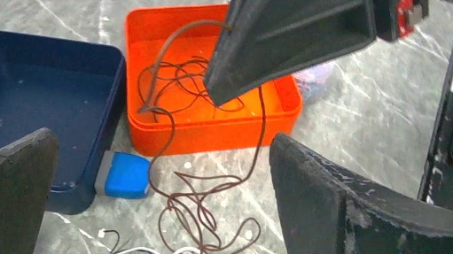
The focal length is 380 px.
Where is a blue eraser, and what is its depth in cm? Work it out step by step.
Location: (121, 181)
Edge pixels: (120, 197), (126, 153)
Size in pixels = √((126 − 120)² + (197 − 153)²) = 44 px
Actual size ≈ 4.5 cm
Distance = focal length × actual size ÷ size in pixels = 380 × 4.5 ÷ 44 = 38.9 cm
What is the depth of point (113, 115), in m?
0.42
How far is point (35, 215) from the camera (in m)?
0.13
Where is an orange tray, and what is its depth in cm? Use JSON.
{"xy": [210, 128], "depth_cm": 39.0}
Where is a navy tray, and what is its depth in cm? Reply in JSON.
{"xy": [27, 82], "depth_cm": 48.1}
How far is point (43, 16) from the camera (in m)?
0.56
